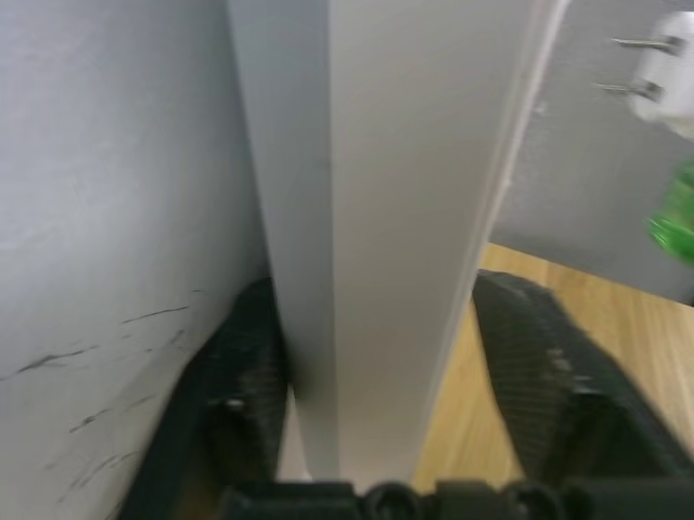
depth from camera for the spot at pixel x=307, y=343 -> about 77 mm
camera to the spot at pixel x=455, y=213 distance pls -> about 60 mm
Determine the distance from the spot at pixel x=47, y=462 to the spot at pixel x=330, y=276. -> about 57 mm
